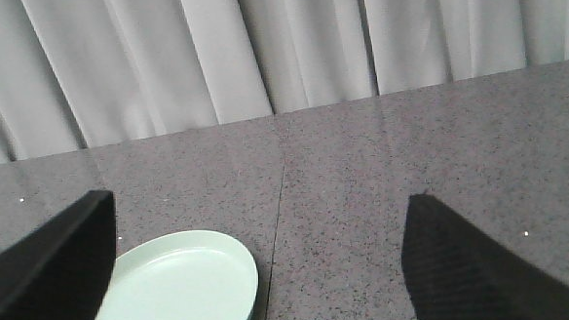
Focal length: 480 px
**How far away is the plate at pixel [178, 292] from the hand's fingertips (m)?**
0.383 m

